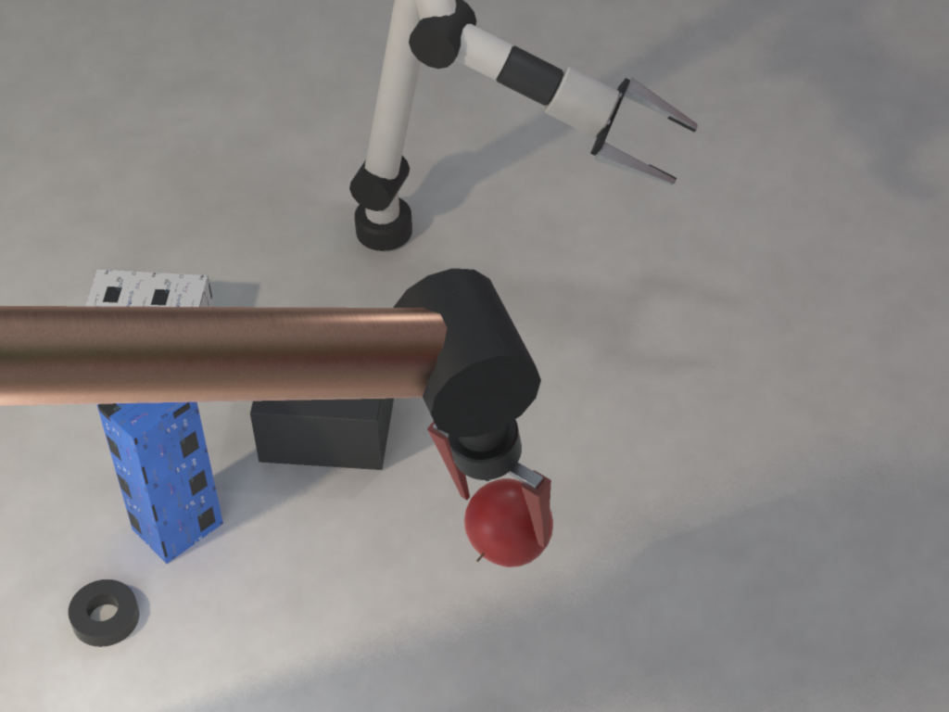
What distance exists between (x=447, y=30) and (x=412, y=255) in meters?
0.394

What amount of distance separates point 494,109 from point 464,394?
983 millimetres

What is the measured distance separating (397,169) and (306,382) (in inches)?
30.07

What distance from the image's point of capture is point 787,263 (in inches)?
84.98

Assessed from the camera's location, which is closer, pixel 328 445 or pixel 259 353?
pixel 259 353

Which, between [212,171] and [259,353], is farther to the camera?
[212,171]

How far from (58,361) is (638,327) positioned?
3.075 ft

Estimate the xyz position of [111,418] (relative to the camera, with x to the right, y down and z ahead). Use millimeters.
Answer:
(-349, 60, 1758)

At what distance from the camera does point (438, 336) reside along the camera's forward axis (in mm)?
1427

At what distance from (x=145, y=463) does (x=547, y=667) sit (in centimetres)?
44.3

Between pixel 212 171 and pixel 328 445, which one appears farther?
pixel 212 171

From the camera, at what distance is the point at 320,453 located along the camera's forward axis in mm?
1960

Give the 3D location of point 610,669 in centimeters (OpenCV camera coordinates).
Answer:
(13.4, 31.0, 180.3)

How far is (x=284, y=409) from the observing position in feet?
6.301

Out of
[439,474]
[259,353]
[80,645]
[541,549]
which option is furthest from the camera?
[439,474]

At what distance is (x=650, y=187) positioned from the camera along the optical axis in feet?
7.376

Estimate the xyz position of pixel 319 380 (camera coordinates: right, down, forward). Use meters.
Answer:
(-0.118, 0.019, 1.388)

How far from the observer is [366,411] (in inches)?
75.45

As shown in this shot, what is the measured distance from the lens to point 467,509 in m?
1.703

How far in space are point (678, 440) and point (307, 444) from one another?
40.3cm

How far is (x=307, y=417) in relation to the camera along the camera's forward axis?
1.914m

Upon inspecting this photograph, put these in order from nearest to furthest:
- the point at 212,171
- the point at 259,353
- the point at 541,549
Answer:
the point at 259,353
the point at 541,549
the point at 212,171

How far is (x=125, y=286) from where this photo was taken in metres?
2.056
